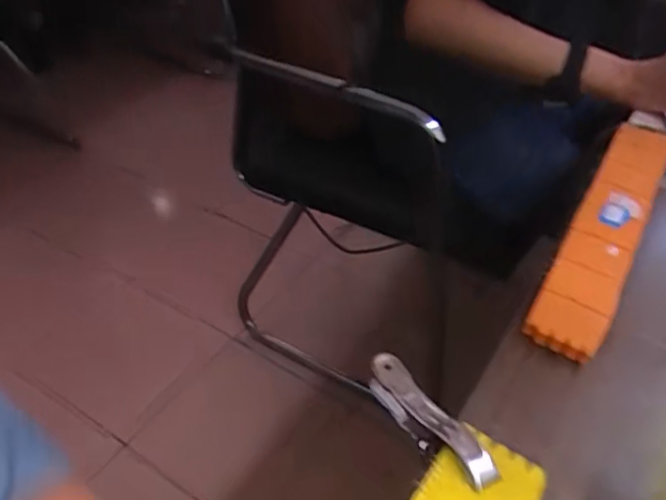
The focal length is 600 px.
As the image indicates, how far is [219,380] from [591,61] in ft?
3.17

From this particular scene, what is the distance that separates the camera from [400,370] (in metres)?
0.41

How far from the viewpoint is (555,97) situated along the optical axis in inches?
29.14

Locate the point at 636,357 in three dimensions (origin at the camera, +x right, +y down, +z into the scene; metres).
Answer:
(0.217, 0.077, 0.432)

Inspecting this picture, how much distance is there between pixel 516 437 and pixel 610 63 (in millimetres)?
480

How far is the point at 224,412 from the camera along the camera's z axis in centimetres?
126.9

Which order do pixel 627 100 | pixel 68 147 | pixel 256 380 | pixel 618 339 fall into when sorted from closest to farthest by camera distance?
1. pixel 618 339
2. pixel 627 100
3. pixel 256 380
4. pixel 68 147

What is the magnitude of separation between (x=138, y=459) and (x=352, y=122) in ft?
2.30

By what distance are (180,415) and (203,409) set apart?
53mm

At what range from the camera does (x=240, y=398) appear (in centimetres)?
127.2

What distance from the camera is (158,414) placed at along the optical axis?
1.28 m

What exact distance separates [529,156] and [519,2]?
0.20 meters

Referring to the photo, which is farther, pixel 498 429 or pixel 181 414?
pixel 181 414

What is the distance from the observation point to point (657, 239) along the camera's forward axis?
0.62 m

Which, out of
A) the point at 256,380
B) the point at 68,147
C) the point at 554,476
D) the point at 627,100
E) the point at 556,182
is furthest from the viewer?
the point at 68,147

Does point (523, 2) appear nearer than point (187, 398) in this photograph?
Yes

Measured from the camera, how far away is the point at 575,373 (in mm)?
424

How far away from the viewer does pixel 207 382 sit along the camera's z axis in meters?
1.31

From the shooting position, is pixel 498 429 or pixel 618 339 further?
pixel 618 339

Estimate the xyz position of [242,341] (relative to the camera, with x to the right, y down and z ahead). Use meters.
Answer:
(-0.200, 0.202, 1.316)

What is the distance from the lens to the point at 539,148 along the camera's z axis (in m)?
0.83

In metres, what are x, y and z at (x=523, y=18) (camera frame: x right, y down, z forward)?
(0.247, -0.300, 0.780)

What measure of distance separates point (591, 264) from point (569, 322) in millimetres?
66
